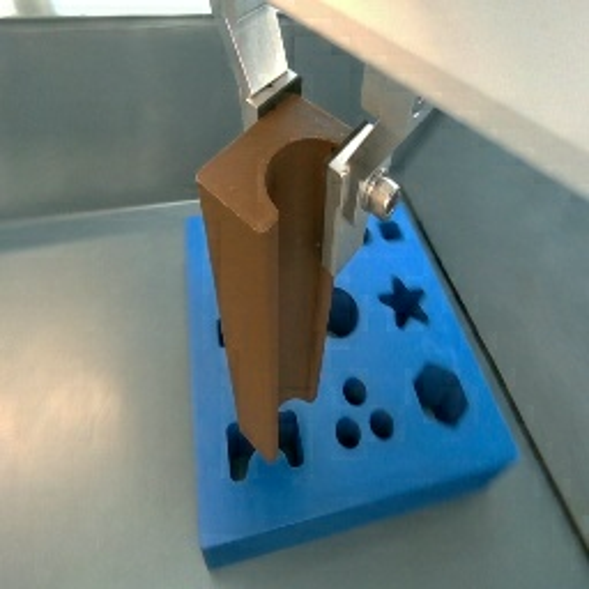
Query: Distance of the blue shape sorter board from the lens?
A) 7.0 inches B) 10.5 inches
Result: B)
